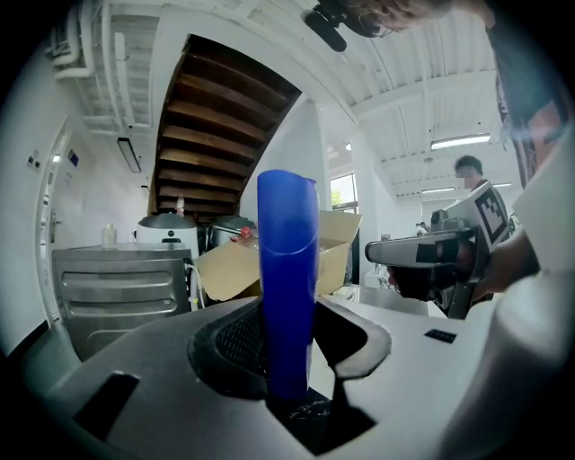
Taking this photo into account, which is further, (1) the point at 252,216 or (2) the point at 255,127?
(1) the point at 252,216

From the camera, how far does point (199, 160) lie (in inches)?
55.52

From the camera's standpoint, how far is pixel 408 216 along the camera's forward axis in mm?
4824

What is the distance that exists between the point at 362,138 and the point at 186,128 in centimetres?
227.3

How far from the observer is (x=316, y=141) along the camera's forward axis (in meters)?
1.192

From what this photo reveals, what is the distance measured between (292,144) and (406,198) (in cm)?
628.2

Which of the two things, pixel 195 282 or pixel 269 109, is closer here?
pixel 195 282

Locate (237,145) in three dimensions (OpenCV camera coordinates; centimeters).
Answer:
(-65.3, -107.9, 152.0)

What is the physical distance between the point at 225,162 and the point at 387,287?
2338 mm

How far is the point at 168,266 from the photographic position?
33.9 centimetres

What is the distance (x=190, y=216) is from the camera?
1.953 meters

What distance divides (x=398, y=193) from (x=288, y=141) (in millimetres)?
5842

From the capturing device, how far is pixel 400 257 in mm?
118

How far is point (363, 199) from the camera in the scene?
1.665 meters

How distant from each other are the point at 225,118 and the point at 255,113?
0.345m

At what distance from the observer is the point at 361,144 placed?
1.628 m

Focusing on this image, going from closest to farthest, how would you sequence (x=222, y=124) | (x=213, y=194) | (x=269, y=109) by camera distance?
(x=222, y=124) → (x=269, y=109) → (x=213, y=194)

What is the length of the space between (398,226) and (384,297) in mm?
6399

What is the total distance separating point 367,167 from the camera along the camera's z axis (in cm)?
160.5

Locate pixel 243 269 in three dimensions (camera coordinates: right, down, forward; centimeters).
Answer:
(-16.2, 15.1, 46.7)

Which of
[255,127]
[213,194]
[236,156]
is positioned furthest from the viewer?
[213,194]

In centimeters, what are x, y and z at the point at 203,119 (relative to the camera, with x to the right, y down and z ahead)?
(-88.6, -113.8, 104.3)

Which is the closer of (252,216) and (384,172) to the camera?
(252,216)
